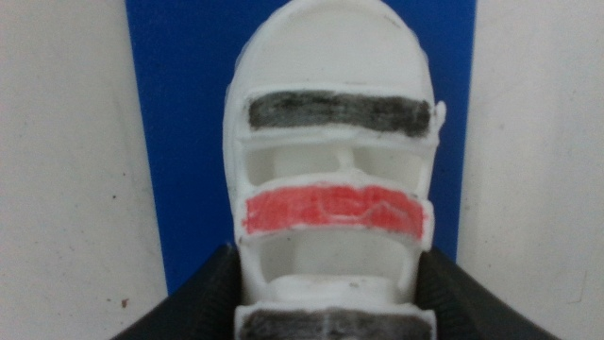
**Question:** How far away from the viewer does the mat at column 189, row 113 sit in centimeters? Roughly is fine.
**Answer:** 12 centimeters from the camera.

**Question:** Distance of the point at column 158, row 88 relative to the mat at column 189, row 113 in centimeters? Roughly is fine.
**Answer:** roughly 1 centimeter

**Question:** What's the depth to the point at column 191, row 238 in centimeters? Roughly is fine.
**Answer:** 13 centimeters from the camera.

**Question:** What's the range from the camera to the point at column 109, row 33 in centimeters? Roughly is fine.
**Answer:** Somewhere near 11 centimeters.

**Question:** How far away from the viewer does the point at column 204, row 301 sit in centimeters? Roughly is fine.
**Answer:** That's 9 centimeters.

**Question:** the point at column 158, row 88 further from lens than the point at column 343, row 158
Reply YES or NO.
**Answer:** YES

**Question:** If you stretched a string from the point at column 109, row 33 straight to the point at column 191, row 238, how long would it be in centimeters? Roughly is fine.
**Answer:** Roughly 6 centimeters in a straight line.

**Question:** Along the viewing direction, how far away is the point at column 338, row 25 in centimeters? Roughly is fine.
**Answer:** Maybe 10 centimeters.

